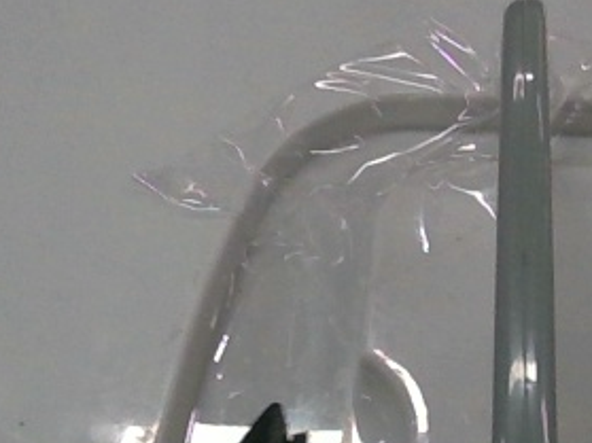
sensor-to-point x=567, y=51 distance	148 millimeters
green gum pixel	no green gum visible
camera range to point x=221, y=255	134 millimeters
grey handle bar (x, y)	x=527, y=422
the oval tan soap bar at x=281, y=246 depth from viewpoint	not in this picture
